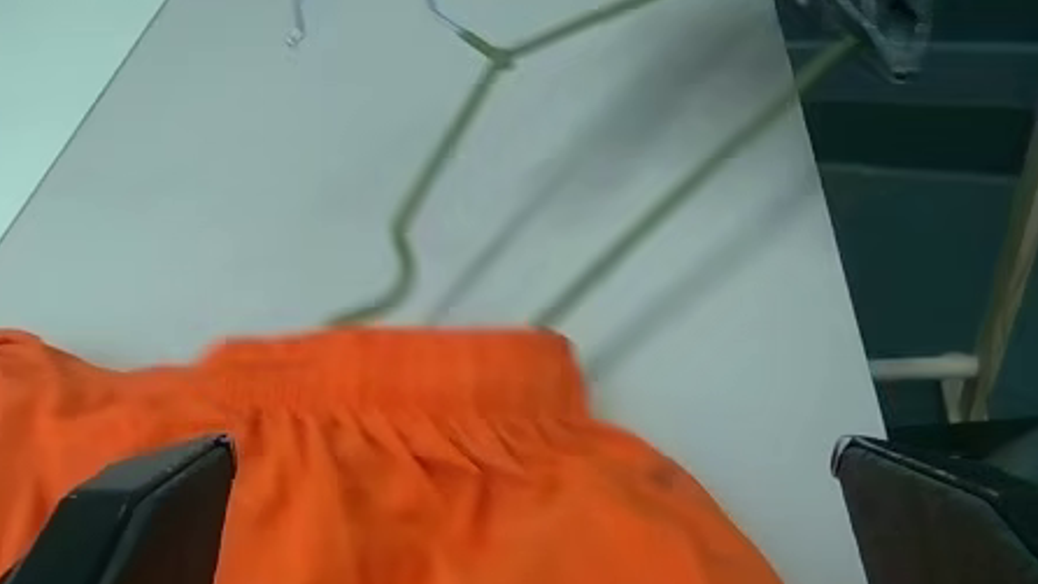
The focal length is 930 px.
[request] The elastic waistband at (373, 371) is how far from the camera? (in centimetres)
[reply] It's roughly 30.3 cm from the lens.
[request] From the image, estimate how long the elastic waistband at (373, 371) really is. (in centimetres)
[reply] That's around 12.3 cm.
